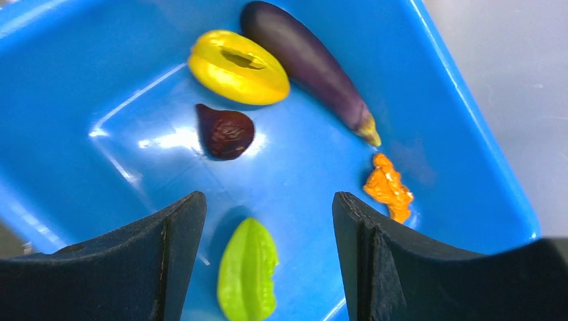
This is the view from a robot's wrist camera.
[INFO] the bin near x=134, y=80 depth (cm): 26.1
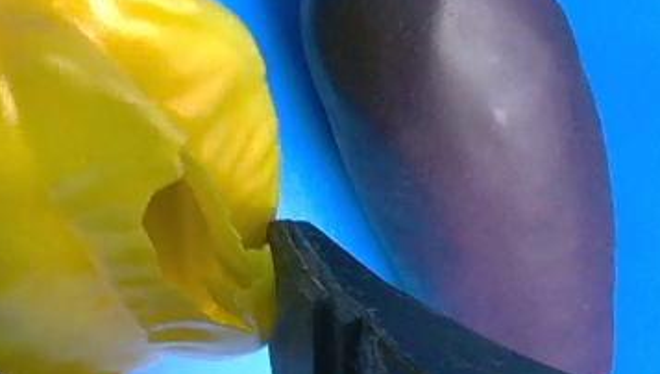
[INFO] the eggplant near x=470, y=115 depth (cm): 14.6
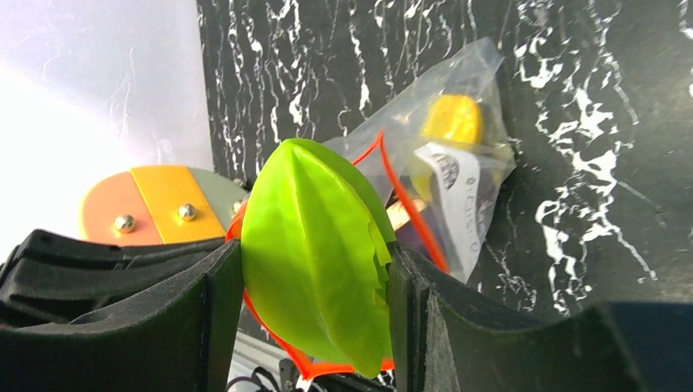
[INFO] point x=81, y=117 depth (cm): 60.0
